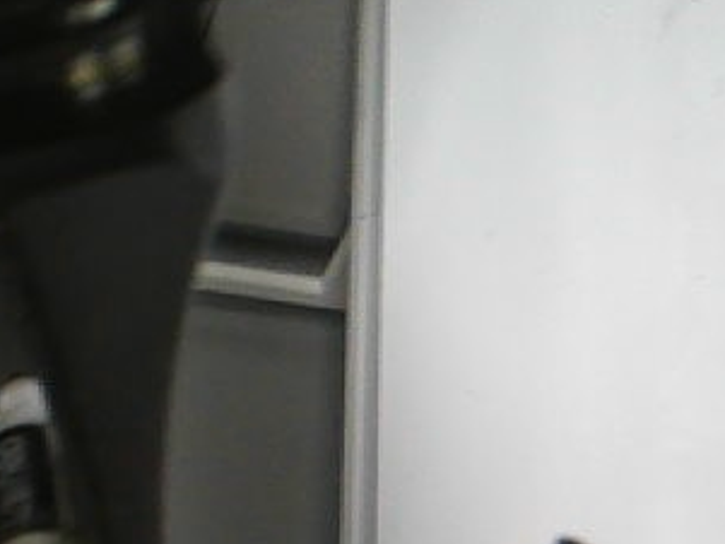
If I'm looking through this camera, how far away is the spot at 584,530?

0.41 m

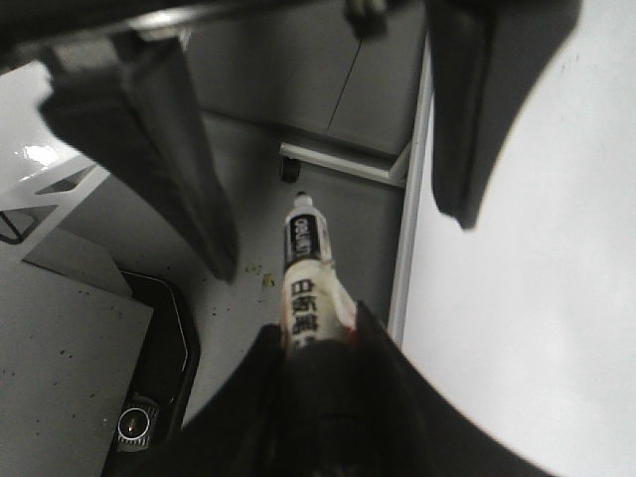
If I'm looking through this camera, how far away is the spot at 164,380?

0.91 m

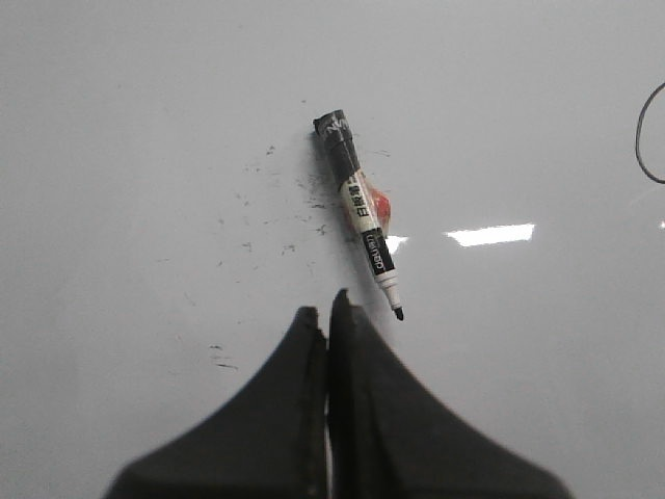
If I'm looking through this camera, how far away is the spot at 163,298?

0.34 m

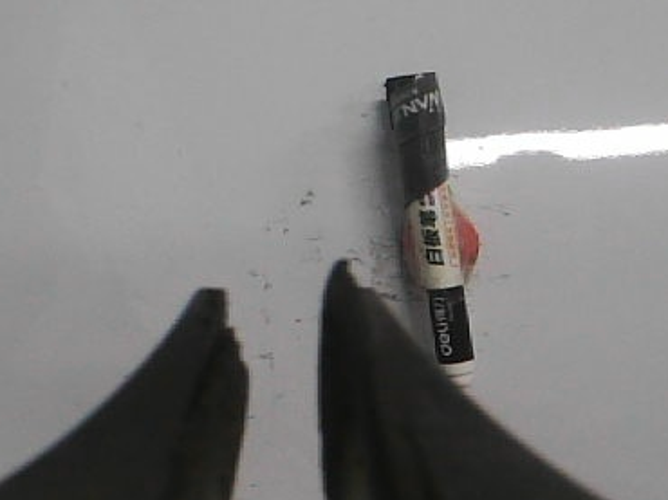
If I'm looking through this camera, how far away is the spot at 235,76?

0.36 m

